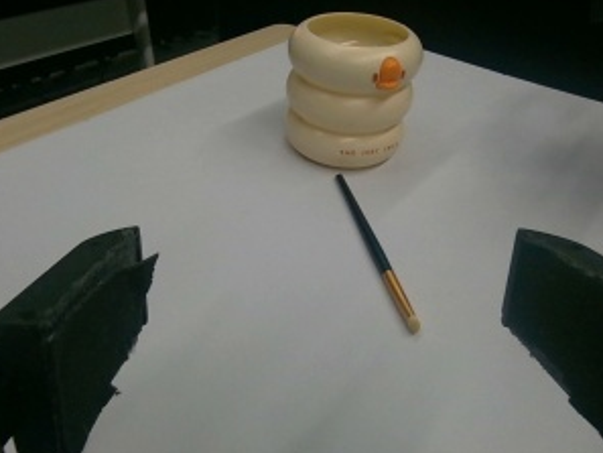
**Question:** Do you think the point at 498,181 or the point at 520,90 is closer to the camera?
**Answer:** point at 498,181

**Question:** For the point at 405,155 and the point at 396,256, whose distance to the camera is larger?
**Answer:** point at 405,155

**Question:** The point at 498,181 to the point at 453,210, how far, in cm? Leave out the unit.
**Answer:** 6.1

**Question:** In this picture, how far from the camera is the point at 453,210, in cm? Leave out the unit.
**Answer:** 33.7

**Question:** From the camera's viewpoint, is the point at 327,206 closer in than the point at 470,143? Write 1 for yes and 0 for no.
**Answer:** 1

**Question:** What is the Euclidean distance between the point at 396,256 and the point at 405,155, in cm? Leave out the unit.
**Answer:** 12.4

**Question:** how far between the point at 520,90 and the point at 327,206
Report lengths in cm. Leave out the unit.
**Answer:** 31.3

